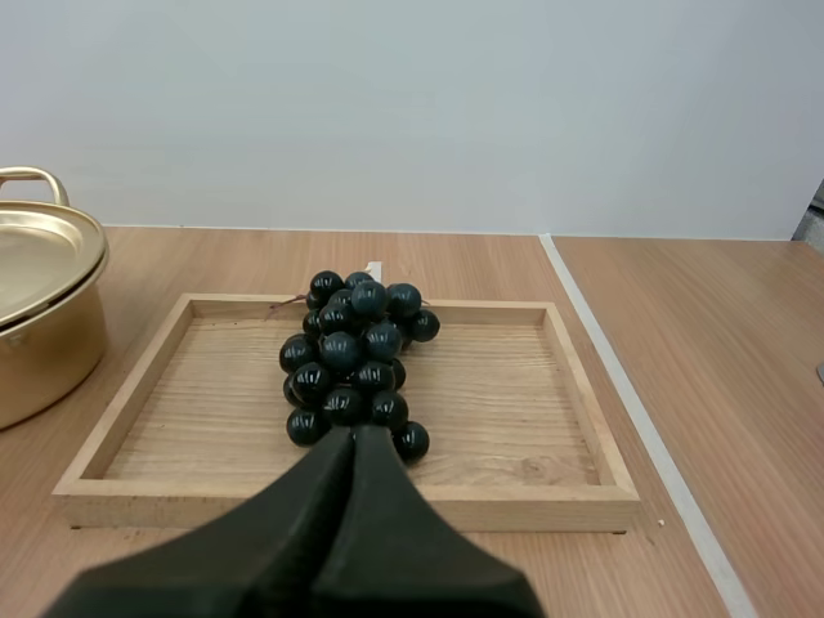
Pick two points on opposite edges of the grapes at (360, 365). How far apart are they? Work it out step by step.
True size ≈ 6.7 cm
Edges: (280, 358), (405, 369)
Size in pixels = √((405 - 280)² + (369 - 358)²) = 125 px
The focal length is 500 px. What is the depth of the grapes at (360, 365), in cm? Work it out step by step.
Depth = focal length × true size / size in pixels = 500 × 6.7 / 125 = 26.8 cm
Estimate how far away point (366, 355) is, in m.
0.263
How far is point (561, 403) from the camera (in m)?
0.296
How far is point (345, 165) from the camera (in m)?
0.450
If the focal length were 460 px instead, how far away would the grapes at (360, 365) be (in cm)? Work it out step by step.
Depth = focal length × true size / size in pixels = 460 × 6.7 / 125 = 24.7 cm
